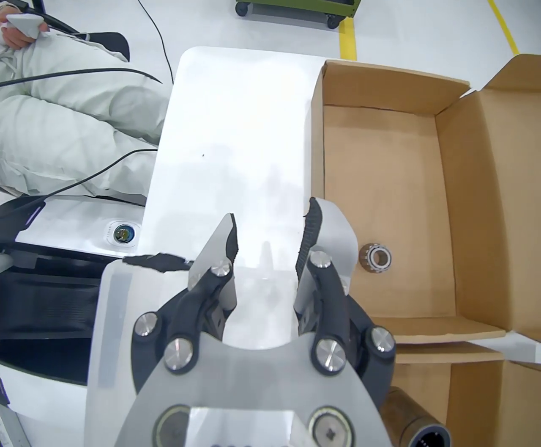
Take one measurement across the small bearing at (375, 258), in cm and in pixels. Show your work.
Actual size ≈ 3.7 cm
Endpoints: (375, 243), (375, 273)
Size in the image = 273 - 243 = 30 px
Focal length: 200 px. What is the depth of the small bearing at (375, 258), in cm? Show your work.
Depth = focal length · actual size / size in the image = 200 · 3.7 / 30 = 24.7 cm
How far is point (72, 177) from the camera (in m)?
0.414
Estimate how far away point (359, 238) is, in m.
0.262
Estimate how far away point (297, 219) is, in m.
0.270
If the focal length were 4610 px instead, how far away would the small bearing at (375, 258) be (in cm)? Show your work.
Depth = focal length · actual size / size in the image = 4610 · 3.7 / 30 = 568.6 cm
